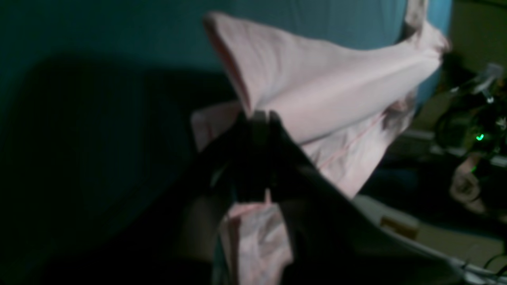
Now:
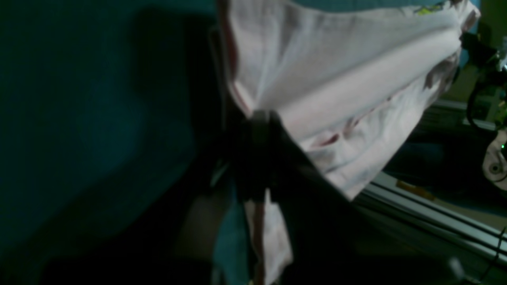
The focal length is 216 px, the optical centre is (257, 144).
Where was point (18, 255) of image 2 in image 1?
out of view
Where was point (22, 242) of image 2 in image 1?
out of view
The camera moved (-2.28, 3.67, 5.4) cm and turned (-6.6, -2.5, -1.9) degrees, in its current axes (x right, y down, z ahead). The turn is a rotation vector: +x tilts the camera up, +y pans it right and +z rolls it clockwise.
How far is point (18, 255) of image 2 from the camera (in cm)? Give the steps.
Match in image 1: out of view, so can't triangulate
Depth by eye ≈ 7.3 cm
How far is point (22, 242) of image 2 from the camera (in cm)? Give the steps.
Match in image 1: out of view, so can't triangulate
Depth by eye ≈ 7.3 cm
